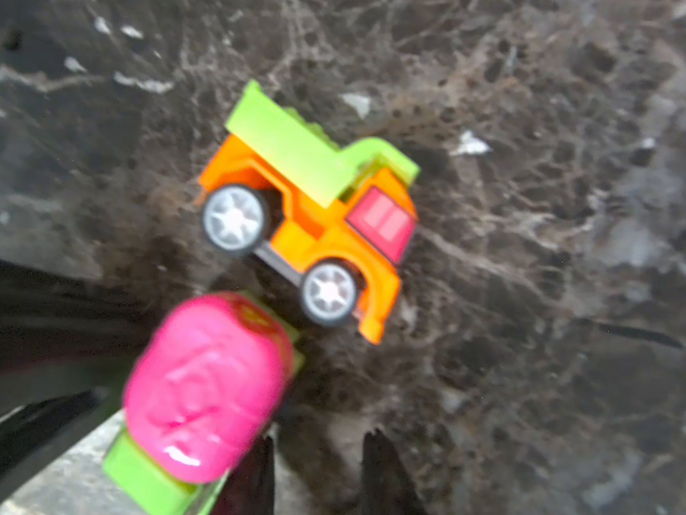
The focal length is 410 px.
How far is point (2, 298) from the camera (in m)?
0.078
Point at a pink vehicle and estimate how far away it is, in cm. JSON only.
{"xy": [221, 361], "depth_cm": 7.2}
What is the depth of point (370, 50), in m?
0.103
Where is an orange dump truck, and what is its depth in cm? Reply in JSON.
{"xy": [343, 221], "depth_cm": 7.8}
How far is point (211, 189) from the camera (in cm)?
7.7
